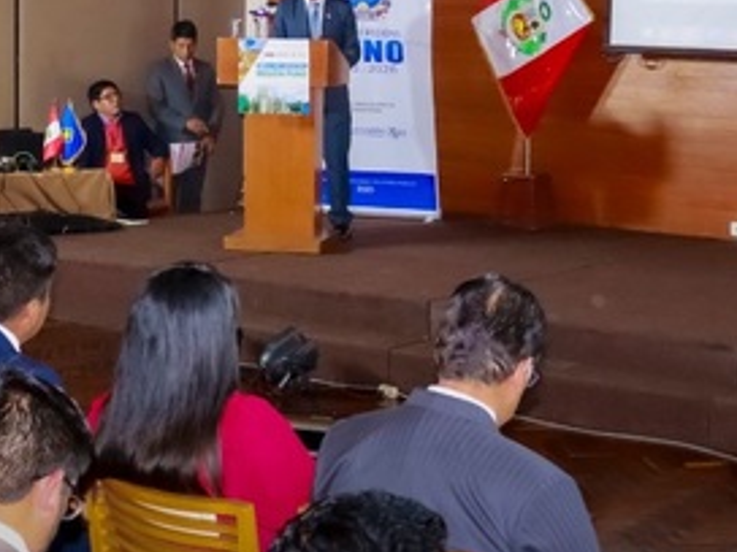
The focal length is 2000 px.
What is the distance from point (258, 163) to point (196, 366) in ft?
18.2

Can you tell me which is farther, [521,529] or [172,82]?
[172,82]

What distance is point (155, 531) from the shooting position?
3.47 meters

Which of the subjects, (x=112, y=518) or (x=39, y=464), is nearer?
(x=39, y=464)

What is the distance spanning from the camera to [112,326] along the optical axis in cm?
928

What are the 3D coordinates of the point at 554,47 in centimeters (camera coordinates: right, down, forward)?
(97, -119, 1037)

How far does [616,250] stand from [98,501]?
20.8 feet

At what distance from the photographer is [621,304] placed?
8.14 metres

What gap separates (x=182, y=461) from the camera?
371 centimetres

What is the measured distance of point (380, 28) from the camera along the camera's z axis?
10744 mm

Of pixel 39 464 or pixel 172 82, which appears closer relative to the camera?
pixel 39 464

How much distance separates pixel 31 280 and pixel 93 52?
7583 millimetres

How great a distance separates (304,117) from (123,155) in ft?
7.39

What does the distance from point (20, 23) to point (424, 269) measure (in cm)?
347

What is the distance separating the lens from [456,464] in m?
3.30

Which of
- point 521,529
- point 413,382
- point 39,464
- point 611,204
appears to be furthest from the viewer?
point 611,204

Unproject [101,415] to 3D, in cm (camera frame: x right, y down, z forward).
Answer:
(-53, 28, 400)

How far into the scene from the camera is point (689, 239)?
1025 centimetres

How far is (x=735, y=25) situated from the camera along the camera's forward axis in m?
9.96

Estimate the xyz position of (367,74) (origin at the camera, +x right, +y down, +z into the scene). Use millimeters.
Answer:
(-6, -1092, 10833)

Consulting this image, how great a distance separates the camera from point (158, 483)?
3.71m

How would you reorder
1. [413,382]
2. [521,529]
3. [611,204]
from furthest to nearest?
1. [611,204]
2. [413,382]
3. [521,529]

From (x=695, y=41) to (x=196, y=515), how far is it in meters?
7.20
